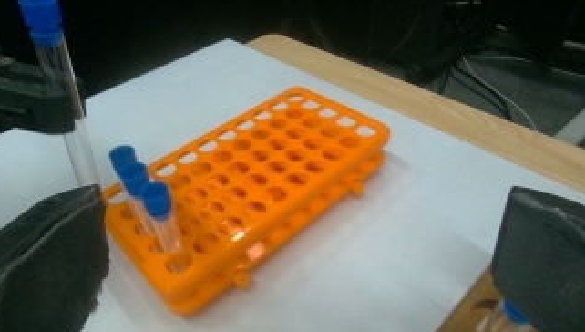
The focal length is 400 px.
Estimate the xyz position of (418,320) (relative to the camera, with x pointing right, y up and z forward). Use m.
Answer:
(0.086, -0.107, 0.278)

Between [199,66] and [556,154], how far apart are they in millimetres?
457

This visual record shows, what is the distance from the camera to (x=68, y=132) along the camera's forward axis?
20.0 cm

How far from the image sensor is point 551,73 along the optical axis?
1797 mm

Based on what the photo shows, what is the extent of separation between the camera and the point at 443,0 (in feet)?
4.98

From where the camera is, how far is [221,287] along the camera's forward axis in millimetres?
277

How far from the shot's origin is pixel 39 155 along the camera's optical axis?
1.402 ft

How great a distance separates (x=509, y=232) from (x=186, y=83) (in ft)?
1.69

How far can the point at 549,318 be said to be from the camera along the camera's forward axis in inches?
2.97

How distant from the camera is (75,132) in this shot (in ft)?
0.67

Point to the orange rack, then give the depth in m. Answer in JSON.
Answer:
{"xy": [283, 170], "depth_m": 0.335}

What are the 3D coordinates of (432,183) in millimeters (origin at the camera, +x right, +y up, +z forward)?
(129, -16, 381)

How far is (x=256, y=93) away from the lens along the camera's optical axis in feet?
1.68

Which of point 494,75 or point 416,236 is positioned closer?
point 416,236

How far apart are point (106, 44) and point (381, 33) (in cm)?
103.2

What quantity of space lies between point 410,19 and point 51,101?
1.53 meters

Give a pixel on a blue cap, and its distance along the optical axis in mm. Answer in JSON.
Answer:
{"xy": [42, 11], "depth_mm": 171}

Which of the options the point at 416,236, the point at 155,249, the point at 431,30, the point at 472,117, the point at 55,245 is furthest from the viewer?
the point at 431,30

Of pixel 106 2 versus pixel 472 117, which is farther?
pixel 106 2
